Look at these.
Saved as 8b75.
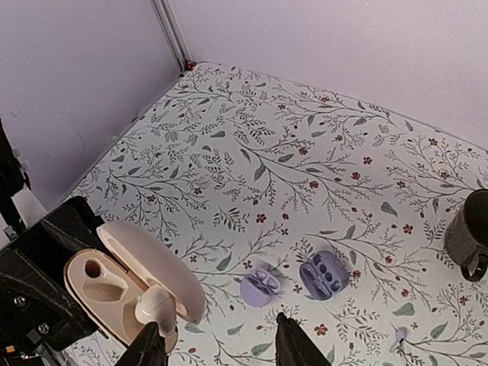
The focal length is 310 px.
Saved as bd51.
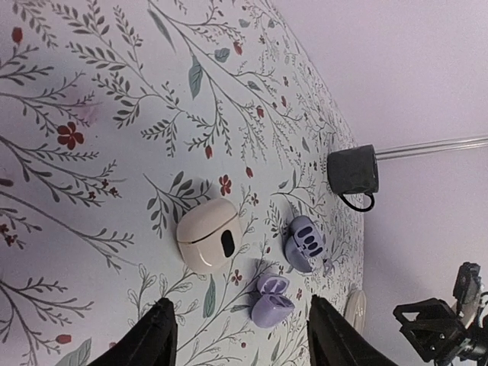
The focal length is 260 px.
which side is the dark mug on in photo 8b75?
right
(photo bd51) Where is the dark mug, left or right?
right
